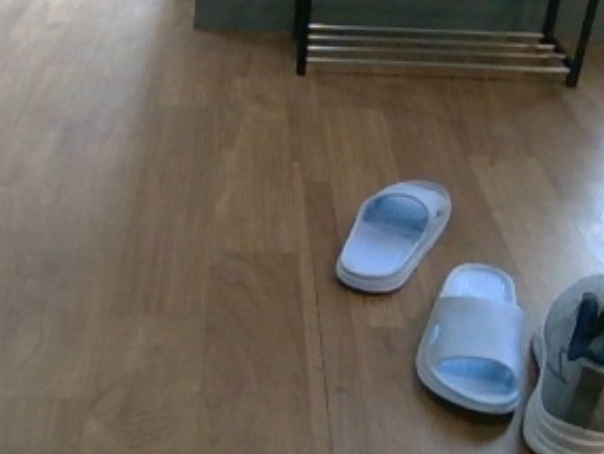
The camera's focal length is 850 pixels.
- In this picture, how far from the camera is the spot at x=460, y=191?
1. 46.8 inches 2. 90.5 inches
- 1
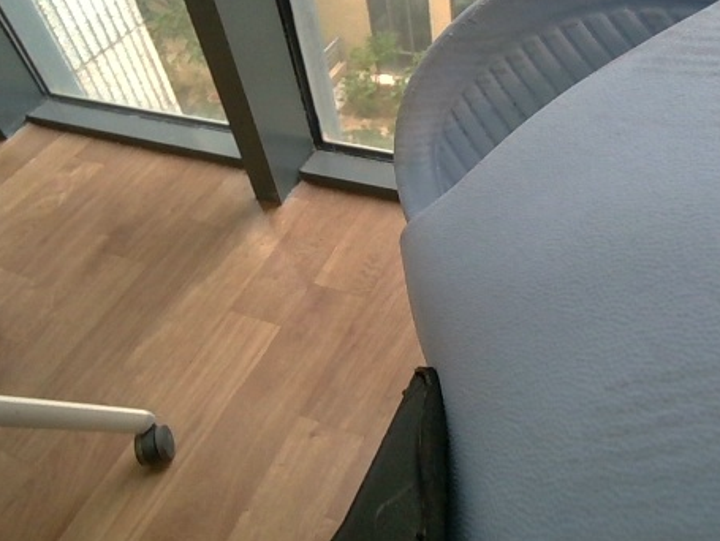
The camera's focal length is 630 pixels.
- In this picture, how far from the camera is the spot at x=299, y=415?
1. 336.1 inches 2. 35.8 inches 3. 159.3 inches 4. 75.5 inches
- 2
